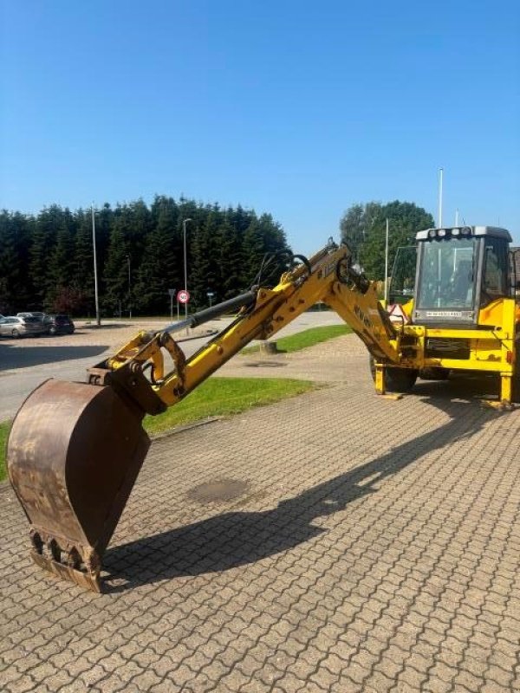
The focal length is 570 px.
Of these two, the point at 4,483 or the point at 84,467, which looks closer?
the point at 84,467

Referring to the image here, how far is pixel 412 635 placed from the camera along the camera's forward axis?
340cm

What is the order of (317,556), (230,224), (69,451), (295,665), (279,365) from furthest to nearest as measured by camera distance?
(230,224) > (279,365) > (317,556) > (69,451) > (295,665)

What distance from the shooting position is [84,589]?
3.97m

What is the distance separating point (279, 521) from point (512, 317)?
5749 millimetres

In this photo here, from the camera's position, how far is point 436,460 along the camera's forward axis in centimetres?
677

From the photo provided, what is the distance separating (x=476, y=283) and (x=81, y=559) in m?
7.88

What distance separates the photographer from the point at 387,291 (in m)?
10.8

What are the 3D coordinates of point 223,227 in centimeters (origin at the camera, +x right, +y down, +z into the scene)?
(-460, -1487, 7112)

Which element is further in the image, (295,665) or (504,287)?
(504,287)

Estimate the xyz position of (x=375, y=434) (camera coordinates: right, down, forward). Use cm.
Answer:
(162, 123, 798)

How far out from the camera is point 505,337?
897 cm

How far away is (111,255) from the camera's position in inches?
2712

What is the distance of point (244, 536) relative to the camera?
4.79m

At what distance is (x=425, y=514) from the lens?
520cm

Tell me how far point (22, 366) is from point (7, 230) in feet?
183

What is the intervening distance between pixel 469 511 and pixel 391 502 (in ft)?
2.32

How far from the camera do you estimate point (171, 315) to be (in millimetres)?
62062

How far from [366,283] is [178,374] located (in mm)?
4487

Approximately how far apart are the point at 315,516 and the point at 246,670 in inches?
85.6

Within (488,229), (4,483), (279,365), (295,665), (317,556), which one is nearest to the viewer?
(295,665)

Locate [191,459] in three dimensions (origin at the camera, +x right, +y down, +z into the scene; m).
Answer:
(-0.83, 1.38, 6.96)

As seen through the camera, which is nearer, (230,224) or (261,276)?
(261,276)
